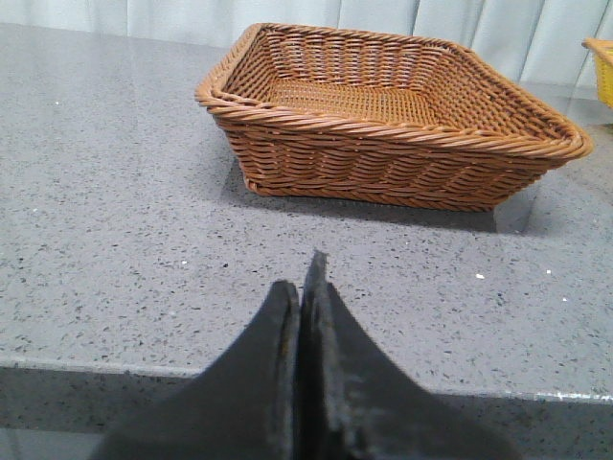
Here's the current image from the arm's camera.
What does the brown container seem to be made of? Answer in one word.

Wicker

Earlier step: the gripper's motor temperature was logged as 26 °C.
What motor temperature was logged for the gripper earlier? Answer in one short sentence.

The gripper's motor temperature was logged as 26 °C.

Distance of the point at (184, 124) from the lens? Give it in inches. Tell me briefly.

That's 16.4 in.

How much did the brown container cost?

The photo doesn't show what it cost, so I can't tell.

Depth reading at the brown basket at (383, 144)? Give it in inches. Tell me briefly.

Approximately 10.4 in.

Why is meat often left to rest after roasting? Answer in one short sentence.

Resting helps the meat keep its juices when it is cut.

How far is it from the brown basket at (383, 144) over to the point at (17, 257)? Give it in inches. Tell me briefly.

About 7.7 in, straight-line.

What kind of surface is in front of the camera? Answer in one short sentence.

It is a grey, speckled countertop.

